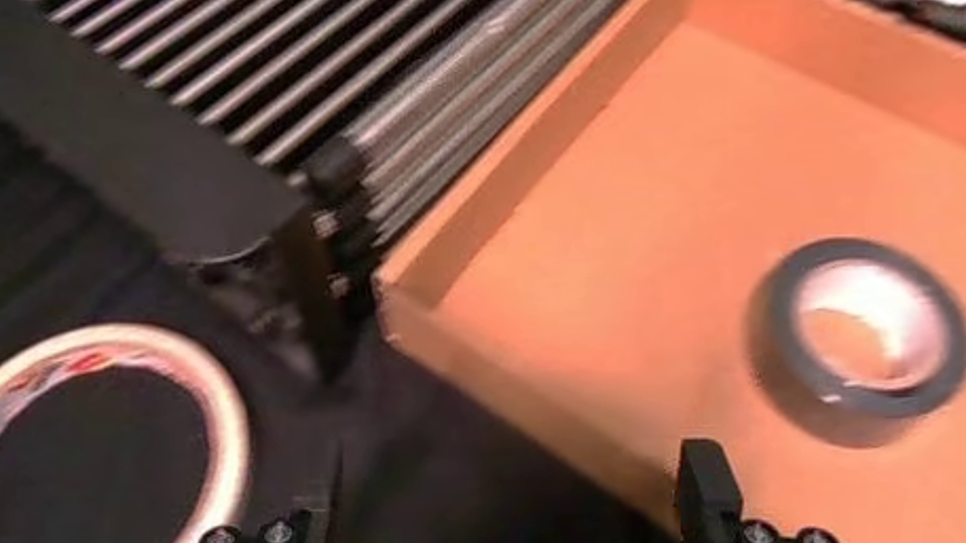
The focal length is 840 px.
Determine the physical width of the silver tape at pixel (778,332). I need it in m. 0.061 meters
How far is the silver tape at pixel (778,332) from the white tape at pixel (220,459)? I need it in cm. 16.6 centimeters
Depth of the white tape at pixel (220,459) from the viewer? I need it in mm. 238 millimeters
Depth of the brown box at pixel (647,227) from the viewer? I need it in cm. 29.9 centimeters
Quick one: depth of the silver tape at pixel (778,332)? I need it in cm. 24.4 centimeters
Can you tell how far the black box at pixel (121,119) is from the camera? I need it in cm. 21.3 centimeters
